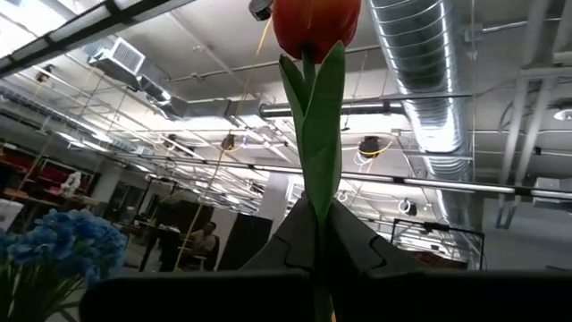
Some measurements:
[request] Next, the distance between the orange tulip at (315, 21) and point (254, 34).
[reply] 10.2 feet.
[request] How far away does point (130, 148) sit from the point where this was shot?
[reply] 17.6 feet.
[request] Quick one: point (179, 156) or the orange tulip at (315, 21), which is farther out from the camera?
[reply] Point (179, 156).
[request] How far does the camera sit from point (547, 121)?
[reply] 10.4 feet.
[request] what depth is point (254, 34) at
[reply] 9.6 feet.
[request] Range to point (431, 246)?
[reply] 16.5 feet.
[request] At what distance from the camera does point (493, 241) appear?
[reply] 15.7 feet.
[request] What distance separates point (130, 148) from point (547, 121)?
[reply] 20.2 feet.
